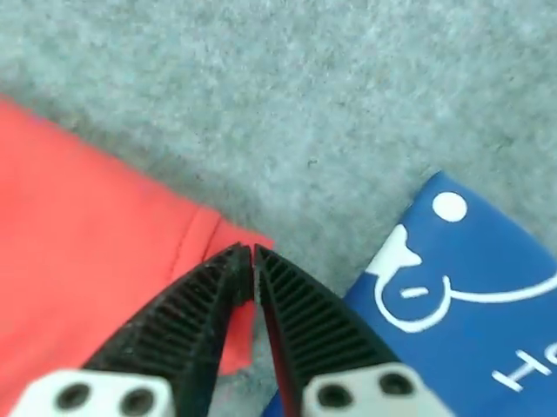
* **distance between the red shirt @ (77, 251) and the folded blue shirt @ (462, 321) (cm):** 14.0
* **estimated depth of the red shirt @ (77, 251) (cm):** 13.5
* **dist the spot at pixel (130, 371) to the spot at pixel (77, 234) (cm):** 6.9
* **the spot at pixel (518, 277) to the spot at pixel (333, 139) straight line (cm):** 8.3
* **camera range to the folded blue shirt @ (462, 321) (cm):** 14.6
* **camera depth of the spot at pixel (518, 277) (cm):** 14.3
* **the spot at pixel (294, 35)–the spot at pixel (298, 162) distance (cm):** 4.3
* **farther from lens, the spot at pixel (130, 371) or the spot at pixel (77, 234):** spot at pixel (77, 234)
